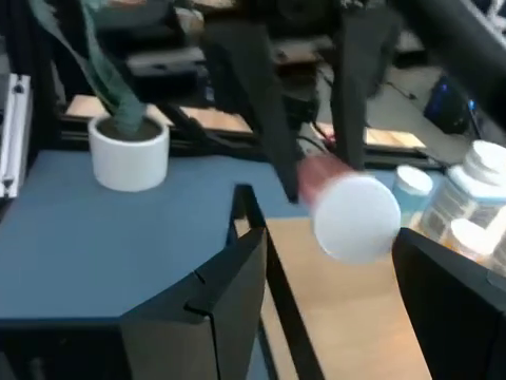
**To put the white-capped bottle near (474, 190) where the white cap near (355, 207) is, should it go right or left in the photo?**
left

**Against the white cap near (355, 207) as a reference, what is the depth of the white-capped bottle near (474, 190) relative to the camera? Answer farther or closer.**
farther

